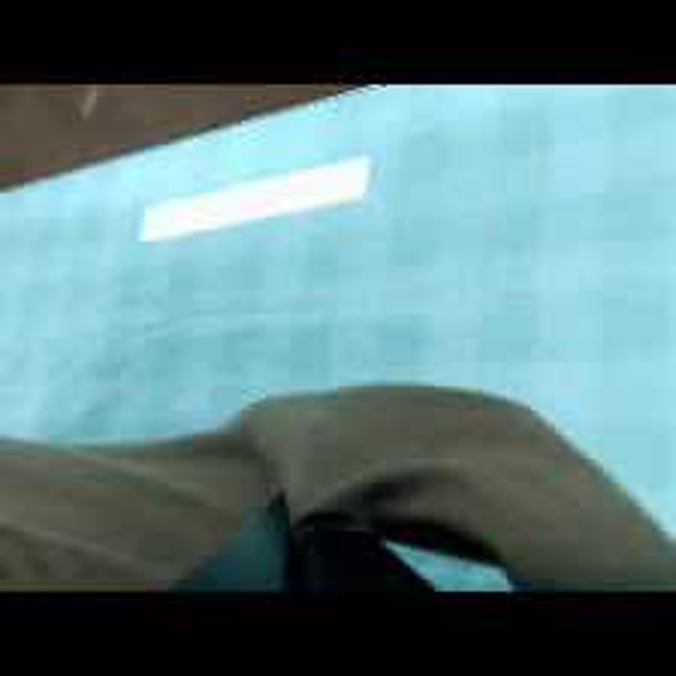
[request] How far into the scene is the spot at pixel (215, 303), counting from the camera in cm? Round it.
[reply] Approximately 62 cm.
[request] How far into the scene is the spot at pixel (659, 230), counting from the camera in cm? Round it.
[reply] Approximately 43 cm.
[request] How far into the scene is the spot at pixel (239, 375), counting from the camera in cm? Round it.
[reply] Approximately 58 cm.
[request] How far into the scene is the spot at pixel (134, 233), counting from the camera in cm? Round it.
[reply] Approximately 71 cm.
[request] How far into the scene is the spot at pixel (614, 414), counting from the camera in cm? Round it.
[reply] Approximately 41 cm.
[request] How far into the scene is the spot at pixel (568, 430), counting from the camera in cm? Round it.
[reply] Approximately 42 cm.
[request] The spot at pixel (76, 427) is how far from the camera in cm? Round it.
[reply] 68 cm from the camera.
